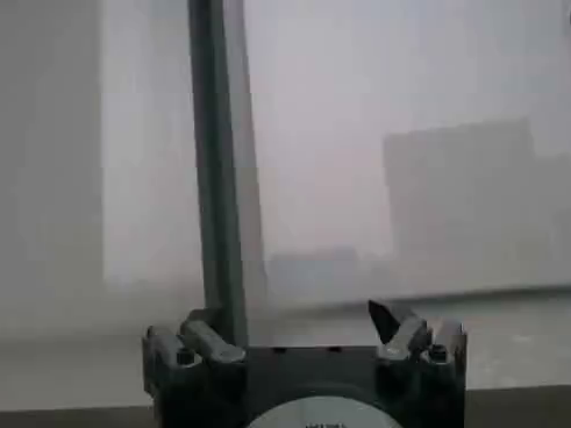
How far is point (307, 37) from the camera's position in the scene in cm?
98.7

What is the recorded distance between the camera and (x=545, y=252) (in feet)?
2.69

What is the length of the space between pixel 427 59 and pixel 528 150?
0.32 metres

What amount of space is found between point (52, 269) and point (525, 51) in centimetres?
130.7

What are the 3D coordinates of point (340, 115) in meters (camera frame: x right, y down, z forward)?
(0.135, -0.243, 0.946)

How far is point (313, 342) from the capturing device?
87.8 centimetres

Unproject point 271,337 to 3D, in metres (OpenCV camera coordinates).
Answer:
(-0.034, 0.295, 0.900)

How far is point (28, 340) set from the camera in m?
0.98

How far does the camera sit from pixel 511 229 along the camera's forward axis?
0.84 m

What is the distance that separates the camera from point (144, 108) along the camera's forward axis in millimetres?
1033

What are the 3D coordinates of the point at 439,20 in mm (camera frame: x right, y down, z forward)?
(378, -476, 937)

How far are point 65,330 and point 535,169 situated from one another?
1212 mm

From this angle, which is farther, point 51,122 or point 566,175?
point 51,122

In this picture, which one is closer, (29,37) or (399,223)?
(399,223)

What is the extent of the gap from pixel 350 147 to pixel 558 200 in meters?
0.47

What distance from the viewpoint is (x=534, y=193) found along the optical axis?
0.84 meters

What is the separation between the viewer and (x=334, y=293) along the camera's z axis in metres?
0.89

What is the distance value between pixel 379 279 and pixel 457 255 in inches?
7.12

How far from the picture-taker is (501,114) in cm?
88.1

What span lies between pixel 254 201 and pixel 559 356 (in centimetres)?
74.6
